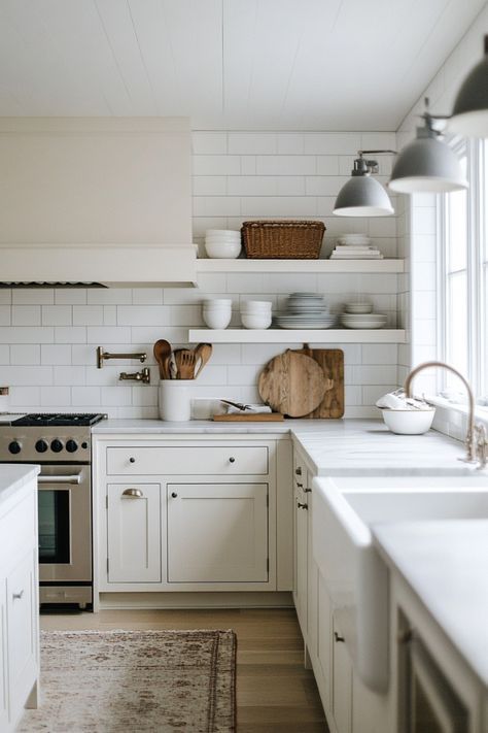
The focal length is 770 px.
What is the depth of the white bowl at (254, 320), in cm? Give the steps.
Opposite edges: (241, 321), (271, 323)
Real size across the view ≈ 17.0 cm
Apparent size = sqrt((271 - 241)^2 + (323 - 321)^2) = 30 px
Distance from the camera = focal length * real size / apparent size = 770 * 17.0 / 30 = 436.3 cm
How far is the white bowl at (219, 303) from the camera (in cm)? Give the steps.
Opposite edges: (202, 302), (232, 303)
Real size across the view ≈ 16.6 cm
Apparent size = sqrt((232 - 202)^2 + (303 - 302)^2) = 30 px
Distance from the camera = focal length * real size / apparent size = 770 * 16.6 / 30 = 426.1 cm
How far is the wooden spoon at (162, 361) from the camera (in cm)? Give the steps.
Opposite edges: (162, 339), (162, 379)
Real size across the view ≈ 23.4 cm
Apparent size = 379 - 339 = 40 px
Distance from the camera = focal length * real size / apparent size = 770 * 23.4 / 40 = 450.4 cm
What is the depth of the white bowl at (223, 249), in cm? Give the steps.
Opposite edges: (205, 248), (241, 249)
Real size across the view ≈ 20.4 cm
Apparent size = sqrt((241 - 205)^2 + (249 - 248)^2) = 36 px
Distance from the camera = focal length * real size / apparent size = 770 * 20.4 / 36 = 436.3 cm
